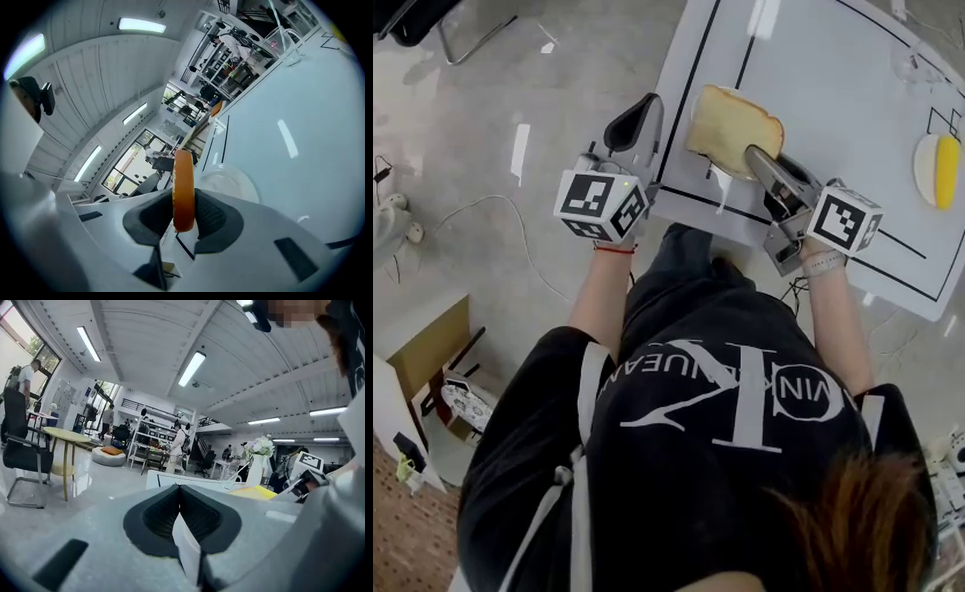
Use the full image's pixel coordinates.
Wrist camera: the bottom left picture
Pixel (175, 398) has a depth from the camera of 371cm.
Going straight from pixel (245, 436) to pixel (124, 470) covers 544cm.
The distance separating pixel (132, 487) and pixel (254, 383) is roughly 366cm.
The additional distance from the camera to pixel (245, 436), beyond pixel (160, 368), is 237cm.
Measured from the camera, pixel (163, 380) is 280cm away.
